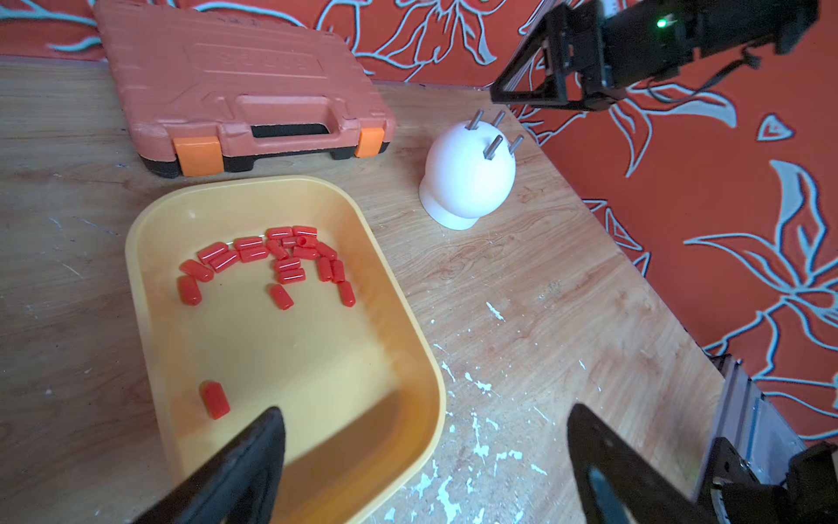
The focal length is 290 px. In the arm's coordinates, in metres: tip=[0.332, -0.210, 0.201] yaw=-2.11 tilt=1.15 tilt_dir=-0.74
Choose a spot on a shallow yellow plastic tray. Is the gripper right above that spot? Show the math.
Shallow yellow plastic tray: pixel (295, 354)
Going straight down, the gripper lands at: (331, 459)
Error right in the picture: about -0.044 m
Error up in the picture: about 0.072 m
Picture right, in the arm's axes = (cos(yaw), sin(yaw)) = (cos(-2.11), sin(-2.11)) = (-0.513, -0.858)
Picture up, in the arm's axes = (-sin(yaw), cos(yaw)) = (0.858, -0.513)
Move = error right * picture right + error up * picture up = -0.044 * (-0.513, -0.858) + 0.072 * (0.858, -0.513) = (0.084, 0.001) m
New position = tip + move = (0.332, -0.210) + (0.084, 0.001) = (0.416, -0.209) m
Length of the move = sqrt(0.084^2 + 0.001^2) = 0.084 m
Lined up (within 0.02 m)? 0.084 >= 0.02, so no
